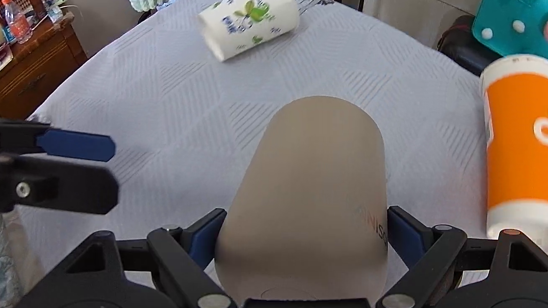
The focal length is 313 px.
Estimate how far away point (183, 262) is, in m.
0.072
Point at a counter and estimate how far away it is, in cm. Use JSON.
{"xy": [142, 85], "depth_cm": 27.2}
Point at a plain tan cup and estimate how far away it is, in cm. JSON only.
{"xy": [310, 186], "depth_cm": 11.7}
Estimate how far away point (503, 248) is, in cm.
7.2
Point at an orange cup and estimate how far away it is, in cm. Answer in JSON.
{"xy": [526, 148], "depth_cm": 17.3}
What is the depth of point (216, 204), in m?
0.209
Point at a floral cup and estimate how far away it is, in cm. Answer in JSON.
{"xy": [251, 16], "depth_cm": 25.8}
